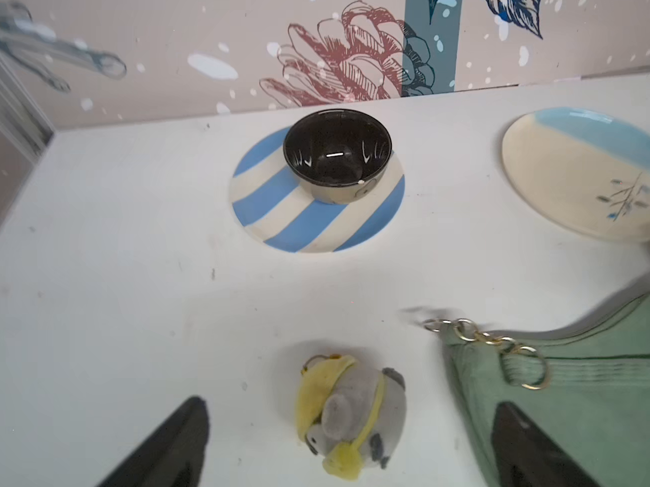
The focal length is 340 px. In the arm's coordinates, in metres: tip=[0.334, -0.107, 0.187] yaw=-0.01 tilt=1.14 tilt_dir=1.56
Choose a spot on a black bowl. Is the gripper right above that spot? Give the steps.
Black bowl: pixel (336, 143)
Going straight down, the gripper lands at: (353, 460)
Error right in the picture ≈ -0.019 m
Error up in the picture ≈ 0.286 m
Picture right, in the arm's axes = (cos(yaw), sin(yaw)) = (cos(-0.01), sin(-0.01)) = (1.000, -0.010)
Picture up, in the arm's axes = (-sin(yaw), cos(yaw)) = (0.010, 1.000)
Move = error right · picture right + error up · picture up = -0.019 · (1.000, -0.010) + 0.286 · (0.010, 1.000) = (-0.016, 0.286) m
New position = tip + move = (0.334, -0.107) + (-0.016, 0.286) = (0.318, 0.179) m
Distance to move = √((-0.016)² + 0.286²) = 0.286 m
Lined up (within 0.02 m)? 0.286 ≥ 0.02, so no
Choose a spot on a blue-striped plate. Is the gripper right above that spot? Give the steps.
Blue-striped plate: pixel (292, 222)
Going straight down, the gripper lands at: (353, 460)
Error right in the picture ≈ -0.064 m
Error up in the picture ≈ 0.206 m
Picture right, in the arm's axes = (cos(yaw), sin(yaw)) = (cos(-0.01), sin(-0.01)) = (1.000, -0.010)
Picture up, in the arm's axes = (-sin(yaw), cos(yaw)) = (0.010, 1.000)
Move = error right · picture right + error up · picture up = -0.064 · (1.000, -0.010) + 0.206 · (0.010, 1.000) = (-0.062, 0.207) m
New position = tip + move = (0.334, -0.107) + (-0.062, 0.207) = (0.272, 0.100) m
Distance to move = √((-0.062)² + 0.207²) = 0.216 m
Lined up (within 0.02 m)? 0.216 ≥ 0.02, so no
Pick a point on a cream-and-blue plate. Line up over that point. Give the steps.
Cream-and-blue plate: pixel (589, 170)
Going straight down, the gripper lands at: (353, 460)
Error right in the picture ≈ 0.282 m
Error up in the picture ≈ 0.274 m
Picture right, in the arm's axes = (cos(yaw), sin(yaw)) = (cos(-0.01), sin(-0.01)) = (1.000, -0.010)
Picture up, in the arm's axes = (-sin(yaw), cos(yaw)) = (0.010, 1.000)
Move = error right · picture right + error up · picture up = 0.282 · (1.000, -0.010) + 0.274 · (0.010, 1.000) = (0.285, 0.271) m
New position = tip + move = (0.334, -0.107) + (0.285, 0.271) = (0.619, 0.164) m
Distance to move = √(0.285² + 0.271²) = 0.393 m
Lined up already (within 0.02 m)? 0.393 ≥ 0.02, so no
